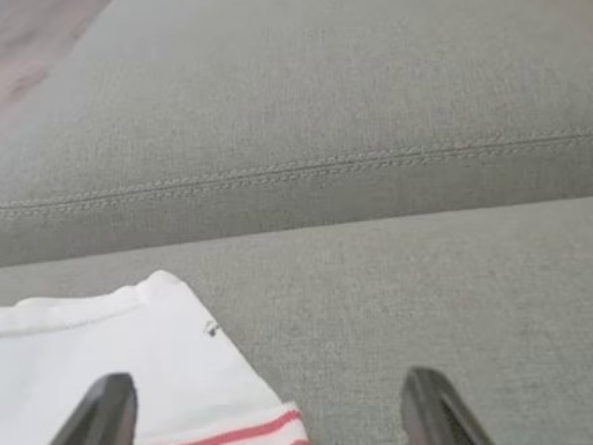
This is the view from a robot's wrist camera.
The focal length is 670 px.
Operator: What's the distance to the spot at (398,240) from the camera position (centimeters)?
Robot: It's about 29.2 cm away.
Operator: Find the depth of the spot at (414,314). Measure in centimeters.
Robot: Its depth is about 23.1 cm.
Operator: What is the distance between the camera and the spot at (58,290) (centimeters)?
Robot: Close to 28.7 cm.
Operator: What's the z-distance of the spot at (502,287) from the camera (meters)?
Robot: 0.241 m or so.
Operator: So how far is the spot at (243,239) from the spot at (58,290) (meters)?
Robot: Around 0.086 m.
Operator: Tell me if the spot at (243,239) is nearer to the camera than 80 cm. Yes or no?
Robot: yes
